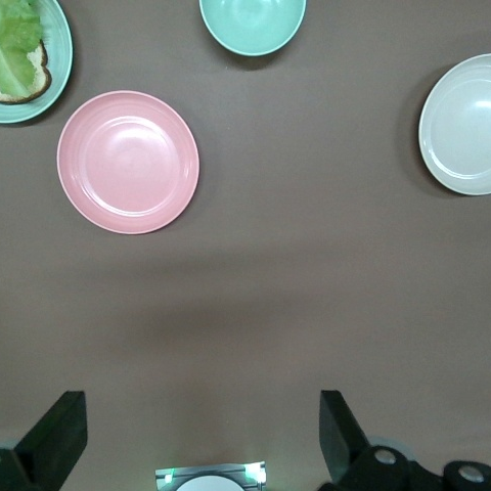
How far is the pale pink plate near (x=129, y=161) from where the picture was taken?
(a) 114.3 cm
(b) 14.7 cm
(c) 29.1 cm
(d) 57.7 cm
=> (d) 57.7 cm
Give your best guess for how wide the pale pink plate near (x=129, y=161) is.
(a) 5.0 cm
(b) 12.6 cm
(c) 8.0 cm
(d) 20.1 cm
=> (d) 20.1 cm
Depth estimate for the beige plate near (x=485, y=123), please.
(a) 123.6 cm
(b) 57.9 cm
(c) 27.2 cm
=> (b) 57.9 cm
